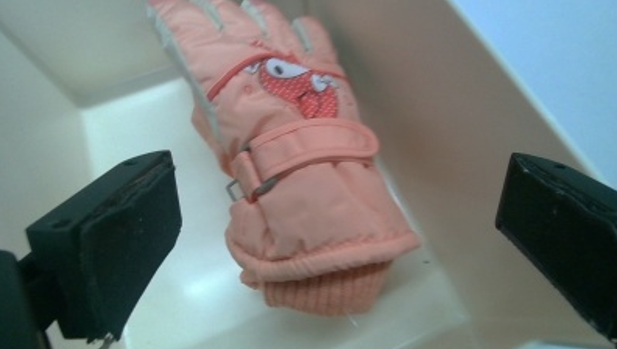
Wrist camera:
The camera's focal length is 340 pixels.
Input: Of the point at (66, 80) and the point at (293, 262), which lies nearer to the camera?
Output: the point at (293, 262)
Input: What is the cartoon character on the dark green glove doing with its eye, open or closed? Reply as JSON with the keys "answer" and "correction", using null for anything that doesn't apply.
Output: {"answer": null, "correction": "The glove is not dark green; it is a pinkish-orange colour."}
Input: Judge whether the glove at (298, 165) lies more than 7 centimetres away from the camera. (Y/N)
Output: Y
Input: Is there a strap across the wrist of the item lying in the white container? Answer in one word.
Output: Yes
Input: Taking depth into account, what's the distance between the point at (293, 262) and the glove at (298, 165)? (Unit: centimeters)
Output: 4.1 centimetres
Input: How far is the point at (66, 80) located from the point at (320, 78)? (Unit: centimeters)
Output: 20.9 centimetres
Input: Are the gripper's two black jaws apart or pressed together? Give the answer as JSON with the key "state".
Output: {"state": "apart"}
